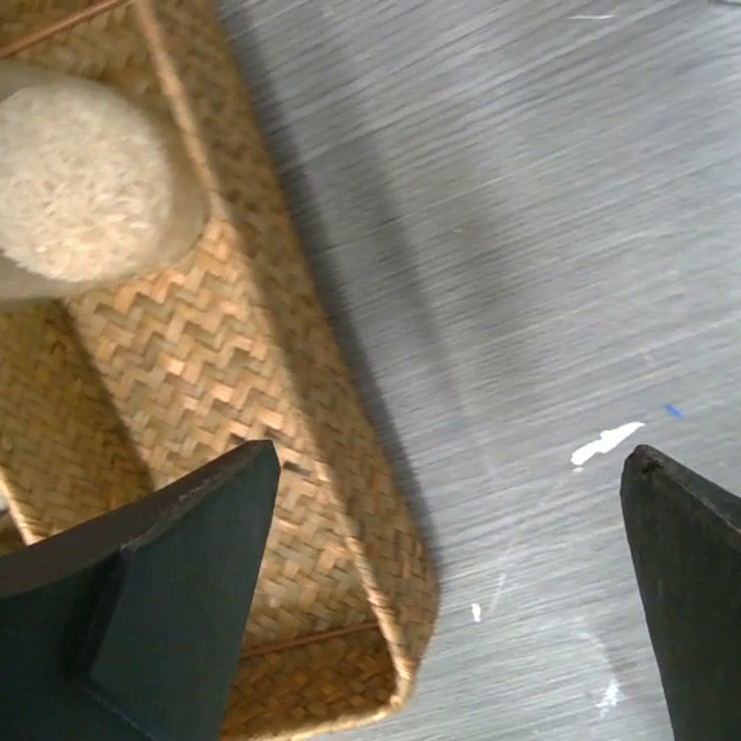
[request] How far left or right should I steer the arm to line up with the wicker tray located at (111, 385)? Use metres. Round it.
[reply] 0.13 m to the left
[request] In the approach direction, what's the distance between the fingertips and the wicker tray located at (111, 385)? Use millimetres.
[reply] roughly 84 mm
